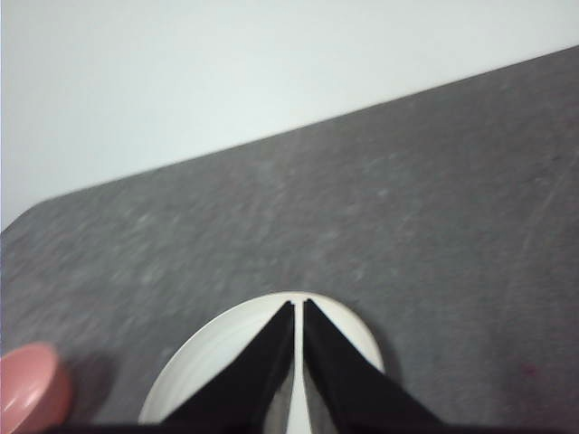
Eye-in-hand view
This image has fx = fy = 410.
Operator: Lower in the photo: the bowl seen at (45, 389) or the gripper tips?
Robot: The bowl seen at (45, 389).
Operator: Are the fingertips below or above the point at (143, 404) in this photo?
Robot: Above.
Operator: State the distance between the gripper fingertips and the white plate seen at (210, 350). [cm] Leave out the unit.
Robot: 28.3
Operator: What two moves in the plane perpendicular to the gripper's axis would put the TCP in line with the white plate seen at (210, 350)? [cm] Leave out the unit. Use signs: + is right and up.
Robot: [-8.0, -18.1]
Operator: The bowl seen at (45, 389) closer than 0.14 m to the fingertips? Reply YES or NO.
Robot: NO.
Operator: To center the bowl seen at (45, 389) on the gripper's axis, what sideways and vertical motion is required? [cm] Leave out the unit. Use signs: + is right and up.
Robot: [-21.8, -19.6]
